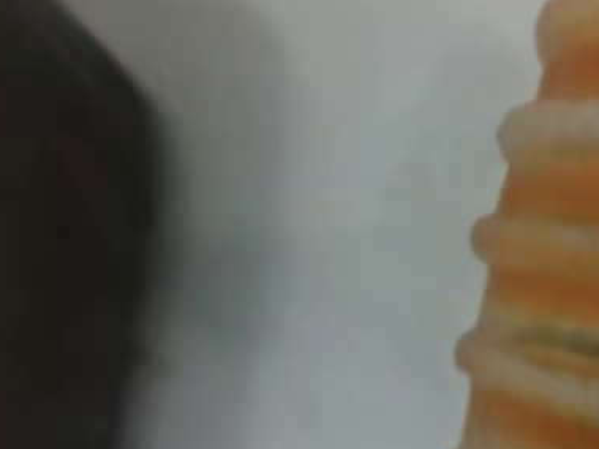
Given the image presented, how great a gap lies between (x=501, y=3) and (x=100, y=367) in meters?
0.139

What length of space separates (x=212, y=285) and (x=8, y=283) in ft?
0.257

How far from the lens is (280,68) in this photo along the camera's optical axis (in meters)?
0.269

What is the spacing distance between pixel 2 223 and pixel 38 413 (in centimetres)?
5.0

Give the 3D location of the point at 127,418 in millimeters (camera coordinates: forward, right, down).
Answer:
(278, -49, 56)

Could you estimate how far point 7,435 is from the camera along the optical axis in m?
0.208

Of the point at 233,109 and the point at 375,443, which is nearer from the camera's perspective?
the point at 375,443

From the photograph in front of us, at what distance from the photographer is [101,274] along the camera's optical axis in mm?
247

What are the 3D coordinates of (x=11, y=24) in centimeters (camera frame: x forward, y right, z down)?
(19.3, -5.5, -3.9)

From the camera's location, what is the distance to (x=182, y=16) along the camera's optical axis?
0.938 feet

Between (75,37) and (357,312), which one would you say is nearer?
(75,37)

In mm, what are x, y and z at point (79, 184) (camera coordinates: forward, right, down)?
(229, -51, -9)

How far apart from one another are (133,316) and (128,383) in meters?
0.020

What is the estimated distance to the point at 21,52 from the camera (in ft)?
0.645

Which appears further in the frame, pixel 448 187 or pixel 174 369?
pixel 174 369

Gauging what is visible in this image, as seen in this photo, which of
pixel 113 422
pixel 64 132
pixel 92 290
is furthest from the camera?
pixel 113 422

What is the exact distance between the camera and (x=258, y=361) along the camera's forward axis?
26.2 cm

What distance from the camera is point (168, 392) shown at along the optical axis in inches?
10.78

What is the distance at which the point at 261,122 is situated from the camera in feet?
0.887

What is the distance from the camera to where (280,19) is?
0.271m

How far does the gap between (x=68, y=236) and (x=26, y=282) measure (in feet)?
0.067

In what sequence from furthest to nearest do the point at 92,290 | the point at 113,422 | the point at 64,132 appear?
the point at 113,422
the point at 92,290
the point at 64,132
